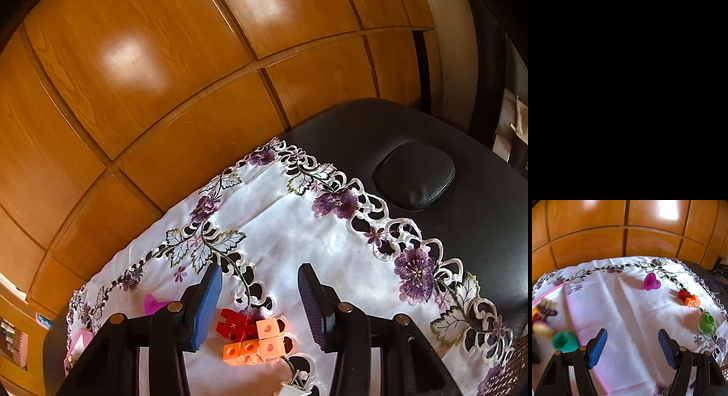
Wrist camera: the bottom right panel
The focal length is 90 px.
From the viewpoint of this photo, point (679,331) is 18 cm away.
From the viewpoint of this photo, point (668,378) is 11 cm away.
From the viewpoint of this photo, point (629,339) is 17 cm away.
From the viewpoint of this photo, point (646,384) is 10 cm away.
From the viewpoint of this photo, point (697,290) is 30 cm away.
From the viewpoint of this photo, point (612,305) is 22 cm away.
